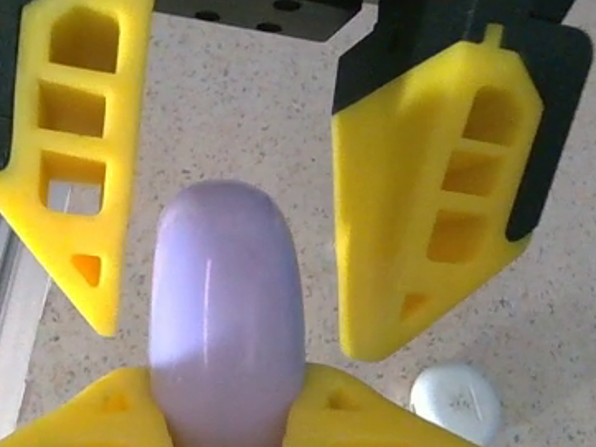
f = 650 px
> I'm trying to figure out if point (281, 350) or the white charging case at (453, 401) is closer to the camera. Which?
point (281, 350)
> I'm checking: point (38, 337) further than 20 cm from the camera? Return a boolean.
true
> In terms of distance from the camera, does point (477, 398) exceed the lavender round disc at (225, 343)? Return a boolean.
true
